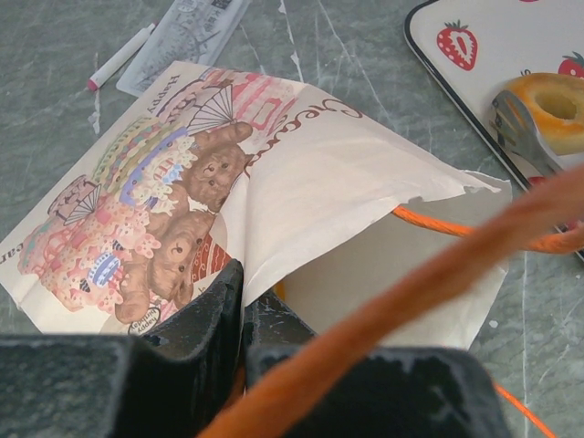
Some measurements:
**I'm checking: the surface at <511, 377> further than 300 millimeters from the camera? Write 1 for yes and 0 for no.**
1

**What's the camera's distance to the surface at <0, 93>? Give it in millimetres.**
403 millimeters

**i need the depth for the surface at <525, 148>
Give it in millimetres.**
401 millimeters

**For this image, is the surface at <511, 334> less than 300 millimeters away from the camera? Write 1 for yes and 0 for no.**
0

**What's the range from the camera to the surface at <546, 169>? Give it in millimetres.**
400 millimeters

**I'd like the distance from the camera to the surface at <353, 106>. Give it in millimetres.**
431 millimeters

